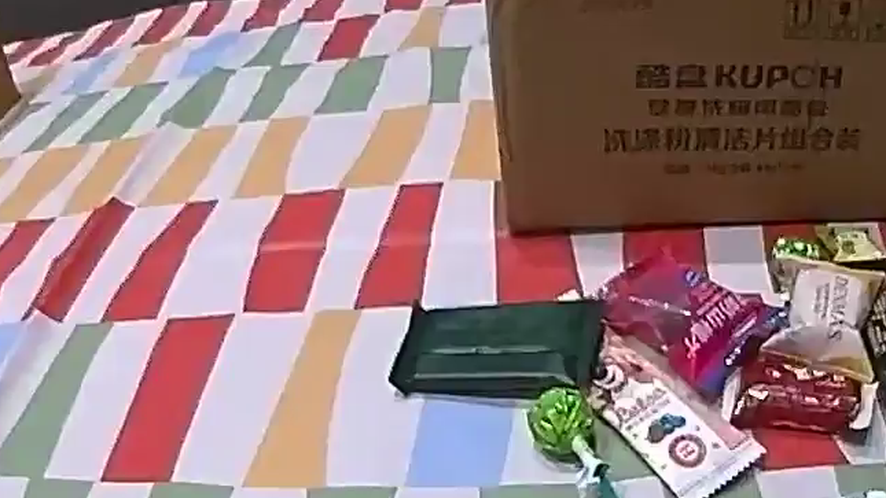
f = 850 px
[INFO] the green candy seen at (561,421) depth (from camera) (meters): 0.32
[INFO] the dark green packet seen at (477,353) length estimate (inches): 3
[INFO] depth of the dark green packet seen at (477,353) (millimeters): 361
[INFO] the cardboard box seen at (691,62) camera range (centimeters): 38
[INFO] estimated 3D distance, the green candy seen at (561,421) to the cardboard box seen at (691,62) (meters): 0.18
